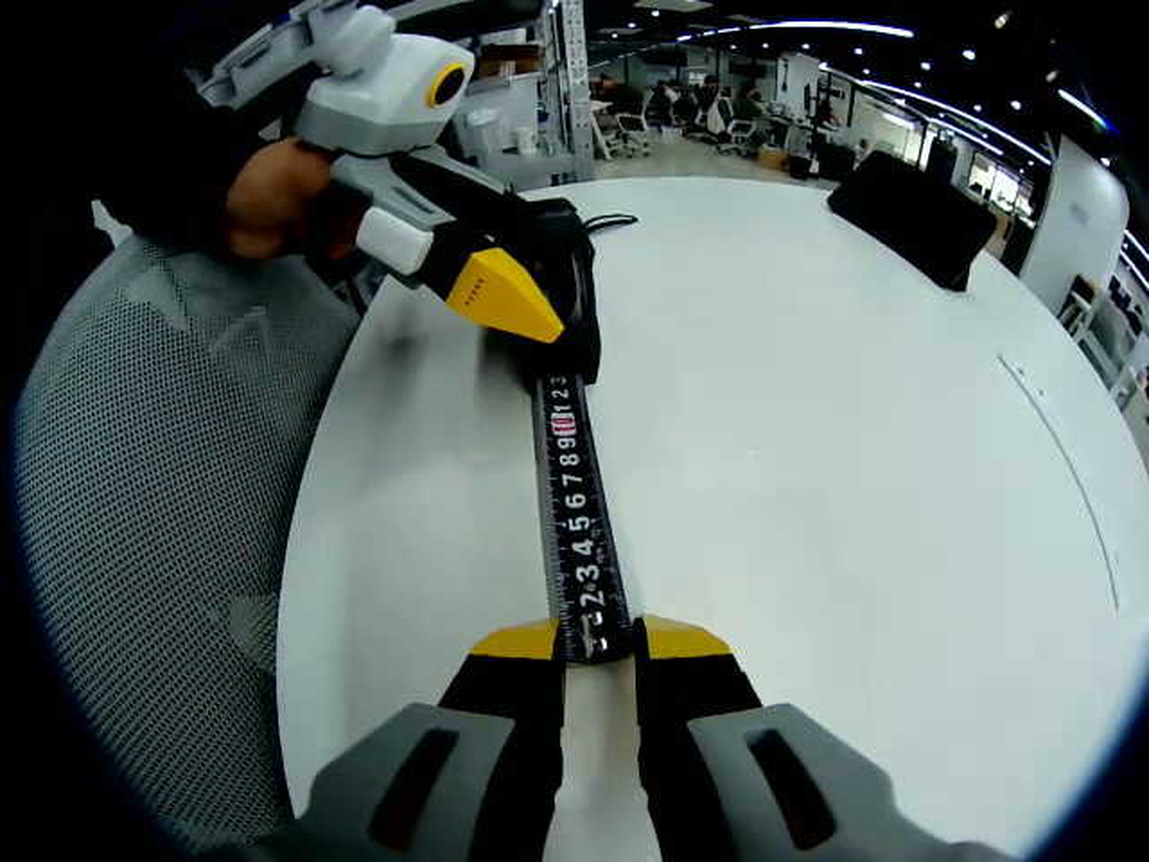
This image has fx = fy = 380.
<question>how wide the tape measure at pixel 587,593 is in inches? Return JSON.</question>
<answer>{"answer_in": 0.9}</answer>
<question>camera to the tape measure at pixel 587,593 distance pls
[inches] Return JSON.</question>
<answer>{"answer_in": 4.7}</answer>
